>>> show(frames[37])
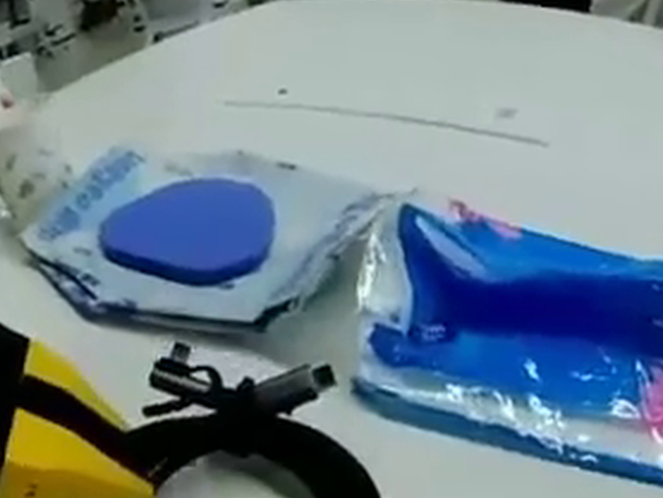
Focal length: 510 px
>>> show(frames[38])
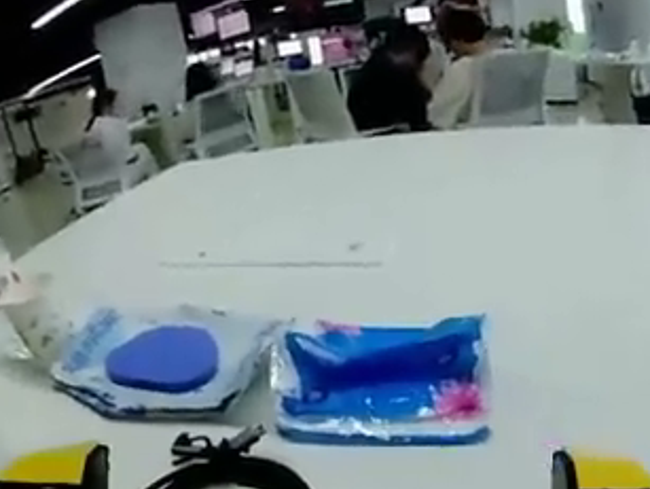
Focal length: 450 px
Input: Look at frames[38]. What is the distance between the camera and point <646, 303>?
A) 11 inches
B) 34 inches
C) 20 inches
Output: A) 11 inches
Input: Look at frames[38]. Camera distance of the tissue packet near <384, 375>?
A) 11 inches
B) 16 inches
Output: A) 11 inches
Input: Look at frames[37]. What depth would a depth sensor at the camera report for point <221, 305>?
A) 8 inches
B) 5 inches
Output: A) 8 inches
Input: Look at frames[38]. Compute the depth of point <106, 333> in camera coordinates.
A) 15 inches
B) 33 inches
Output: A) 15 inches
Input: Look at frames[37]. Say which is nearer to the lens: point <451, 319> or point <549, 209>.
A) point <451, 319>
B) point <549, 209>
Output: A) point <451, 319>
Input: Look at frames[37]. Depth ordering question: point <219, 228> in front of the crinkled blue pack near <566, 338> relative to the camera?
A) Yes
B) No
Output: B) No
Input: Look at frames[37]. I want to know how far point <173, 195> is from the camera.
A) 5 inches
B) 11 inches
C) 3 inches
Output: B) 11 inches
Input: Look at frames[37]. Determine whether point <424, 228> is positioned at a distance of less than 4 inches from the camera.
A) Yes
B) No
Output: B) No
